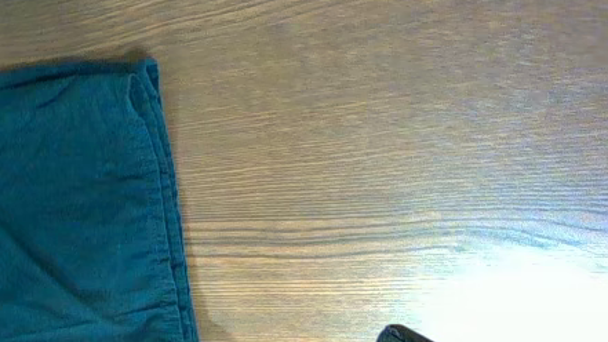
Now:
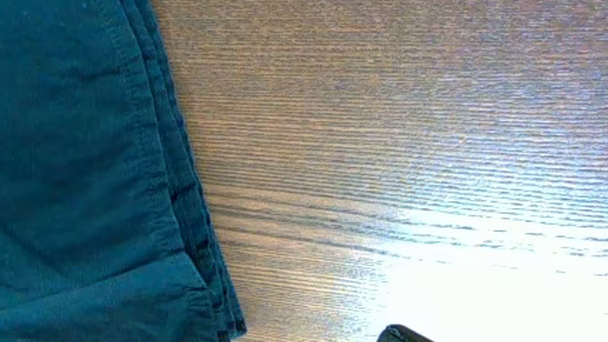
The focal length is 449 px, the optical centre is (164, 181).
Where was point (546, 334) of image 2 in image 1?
[405, 302]
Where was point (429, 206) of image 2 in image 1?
[297, 216]
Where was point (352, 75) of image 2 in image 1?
[227, 135]
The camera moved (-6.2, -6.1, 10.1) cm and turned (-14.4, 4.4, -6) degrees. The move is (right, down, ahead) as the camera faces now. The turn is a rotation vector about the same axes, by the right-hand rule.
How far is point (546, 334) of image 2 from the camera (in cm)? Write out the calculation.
Same point in image 1: (405, 302)
Lens distortion: small
Corrected for the turn = (405, 302) rotated by (14.4, -4.4, 6) degrees = (347, 205)
Parallax in x = 347 - 546 = -199 px
Pixels from centre = 347 - 164 = 183 px
Depth = (focal length * move right - pixels from centre * move ahead) / parallax = (449 * (-6.2) - 183 * 10.1) / (-199) = (-2783.8 - 1848.3) / (-199) = -4632.1 / (-199) = 23.3 cm
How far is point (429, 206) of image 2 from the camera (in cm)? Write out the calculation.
Same point in image 1: (297, 216)
Lens distortion: small
Corrected for the turn = (297, 216) rotated by (14.4, -4.4, 6) degrees = (263, 115)
Parallax in x = 263 - 429 = -166 px
Pixels from centre = 263 - 164 = 99 px
Depth = (focal length * move right - pixels from centre * move ahead) / parallax = (449 * (-6.2) - 99 * 10.1) / (-166) = (-2783.8 - 999.9) / (-166) = -3783.7 / (-166) = 22.8 cm
